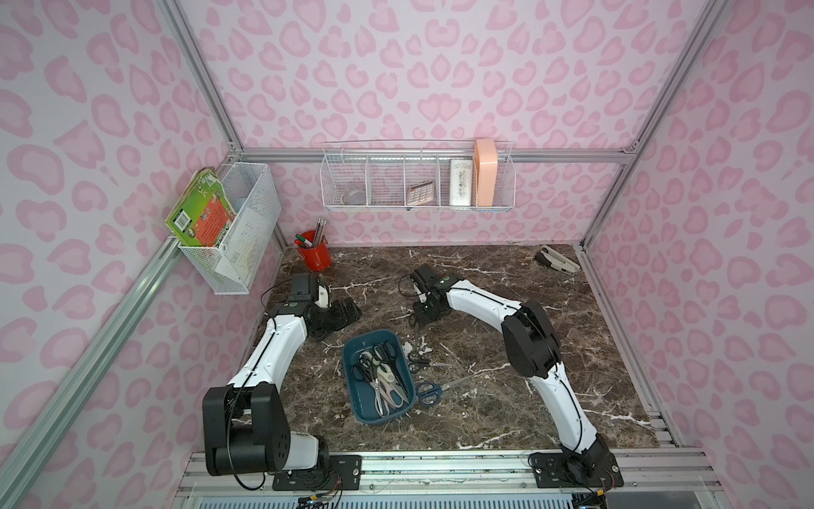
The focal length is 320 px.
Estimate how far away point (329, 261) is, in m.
1.190
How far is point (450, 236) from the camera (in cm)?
124.9
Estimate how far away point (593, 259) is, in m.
1.250
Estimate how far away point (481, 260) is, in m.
1.191
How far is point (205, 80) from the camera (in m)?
0.796
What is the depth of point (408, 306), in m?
1.060
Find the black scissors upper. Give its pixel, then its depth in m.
(386, 352), 0.929 m
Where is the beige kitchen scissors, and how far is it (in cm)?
(381, 368), 90.0 cm
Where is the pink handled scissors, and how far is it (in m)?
(394, 398), 0.857 m
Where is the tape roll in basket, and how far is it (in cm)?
(351, 197), 94.9 cm
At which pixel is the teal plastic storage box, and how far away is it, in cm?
(355, 342), 91.4 cm
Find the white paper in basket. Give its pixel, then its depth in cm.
(241, 245), 85.0 cm
